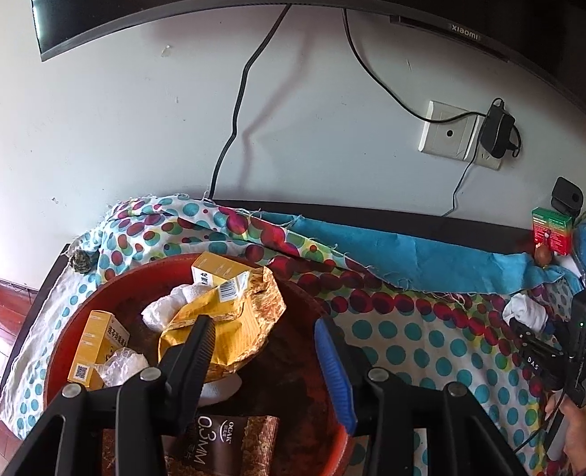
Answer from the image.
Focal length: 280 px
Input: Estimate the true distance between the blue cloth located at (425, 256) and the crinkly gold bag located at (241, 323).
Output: 302mm.
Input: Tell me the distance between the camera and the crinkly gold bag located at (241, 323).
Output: 201mm.
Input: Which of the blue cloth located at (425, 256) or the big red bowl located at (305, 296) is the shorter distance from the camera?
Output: The big red bowl.
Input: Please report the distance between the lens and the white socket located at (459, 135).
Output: 346mm.
